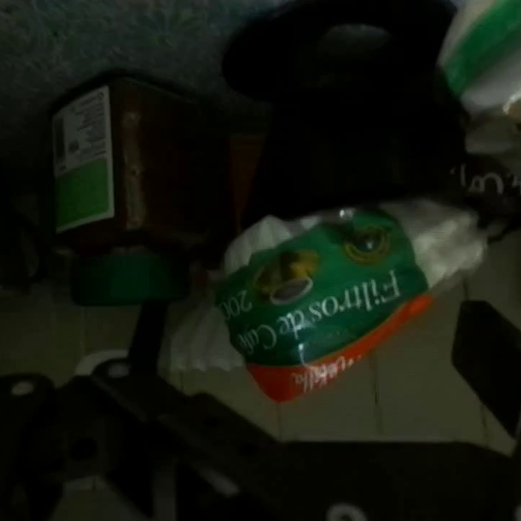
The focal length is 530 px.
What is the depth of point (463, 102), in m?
0.221
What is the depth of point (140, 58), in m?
0.268
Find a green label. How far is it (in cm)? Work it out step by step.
Pixel: (320, 288)
Edges: (296, 237), (345, 346)
Size in pixels = √((345 - 296)² + (346 - 237)²) = 120 px
Real size ≈ 4.6 cm
Distance from the camera = focal length × real size / size in pixels = 530 × 4.6 / 120 = 20.3 cm
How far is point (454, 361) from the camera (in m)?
0.161
